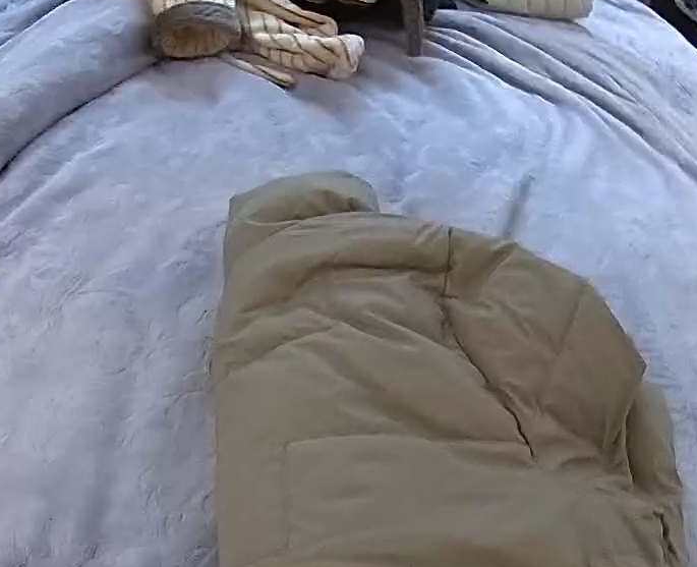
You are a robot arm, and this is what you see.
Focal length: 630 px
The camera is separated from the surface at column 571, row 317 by 368mm.
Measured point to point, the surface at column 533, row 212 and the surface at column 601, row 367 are 323mm apart.
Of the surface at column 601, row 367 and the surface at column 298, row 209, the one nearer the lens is the surface at column 601, row 367.
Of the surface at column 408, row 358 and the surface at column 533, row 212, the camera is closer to the surface at column 408, row 358.
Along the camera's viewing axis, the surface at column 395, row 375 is 331mm out.
